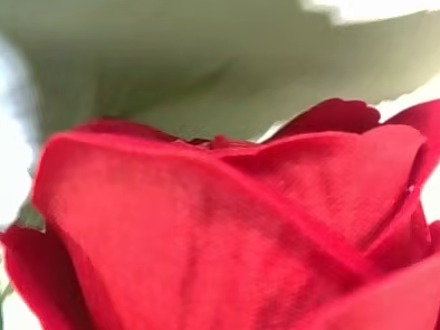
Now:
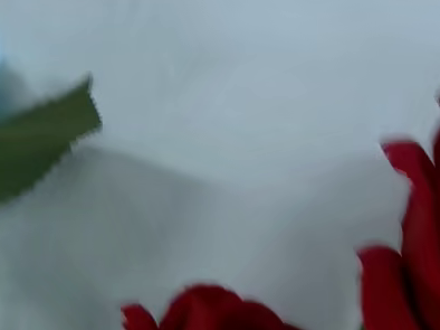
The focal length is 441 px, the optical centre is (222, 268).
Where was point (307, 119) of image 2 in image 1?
out of view
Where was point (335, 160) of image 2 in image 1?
out of view
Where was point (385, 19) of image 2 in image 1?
out of view
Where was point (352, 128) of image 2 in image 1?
out of view
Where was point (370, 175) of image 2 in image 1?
out of view
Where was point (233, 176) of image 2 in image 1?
out of view
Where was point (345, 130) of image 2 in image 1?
out of view
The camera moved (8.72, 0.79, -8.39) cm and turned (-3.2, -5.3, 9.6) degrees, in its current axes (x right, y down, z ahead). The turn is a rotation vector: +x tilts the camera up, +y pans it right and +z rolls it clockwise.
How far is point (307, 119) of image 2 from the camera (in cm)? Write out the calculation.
In image 1: out of view, so can't triangulate
Depth by eye: about 16.3 cm
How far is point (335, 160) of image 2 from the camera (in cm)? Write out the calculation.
In image 1: out of view, so can't triangulate
Depth by eye: about 16.0 cm
